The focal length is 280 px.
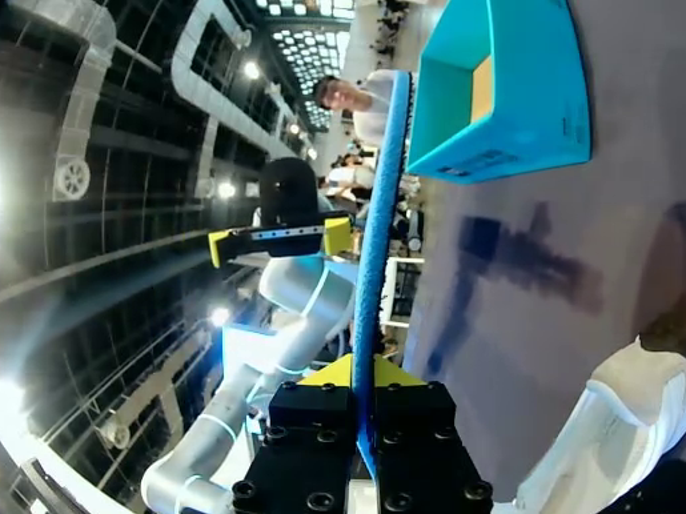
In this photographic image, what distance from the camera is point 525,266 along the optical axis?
0.326 m

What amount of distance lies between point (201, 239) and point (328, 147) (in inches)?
152.89

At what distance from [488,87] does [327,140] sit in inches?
276.54

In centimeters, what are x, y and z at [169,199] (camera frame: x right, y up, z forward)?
(-346.1, 112.3, 473.2)

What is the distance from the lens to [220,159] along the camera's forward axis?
589.3 centimetres

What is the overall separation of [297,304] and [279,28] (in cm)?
794.5

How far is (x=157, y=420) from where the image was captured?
4.265 metres

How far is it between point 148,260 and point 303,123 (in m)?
5.512

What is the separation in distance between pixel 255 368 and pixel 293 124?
26.199 ft

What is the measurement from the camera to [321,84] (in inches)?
52.22

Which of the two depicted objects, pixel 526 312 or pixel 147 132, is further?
pixel 147 132

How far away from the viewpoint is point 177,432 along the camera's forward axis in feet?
15.617

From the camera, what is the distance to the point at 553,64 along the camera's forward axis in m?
0.183

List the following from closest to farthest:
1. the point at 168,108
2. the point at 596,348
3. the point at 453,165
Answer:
the point at 596,348
the point at 453,165
the point at 168,108

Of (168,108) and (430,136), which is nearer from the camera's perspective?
(430,136)

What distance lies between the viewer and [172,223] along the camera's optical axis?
4.899 metres

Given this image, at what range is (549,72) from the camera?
18.5 cm

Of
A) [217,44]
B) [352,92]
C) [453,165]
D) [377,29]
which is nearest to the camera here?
[453,165]

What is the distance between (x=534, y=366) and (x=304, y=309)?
37.3 cm

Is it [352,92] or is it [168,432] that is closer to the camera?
[352,92]

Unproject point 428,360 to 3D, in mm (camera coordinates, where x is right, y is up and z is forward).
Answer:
(217, -268, 667)

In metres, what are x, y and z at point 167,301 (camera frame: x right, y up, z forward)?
(-3.590, -0.907, 4.855)

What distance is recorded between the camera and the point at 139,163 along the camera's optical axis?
3837 millimetres
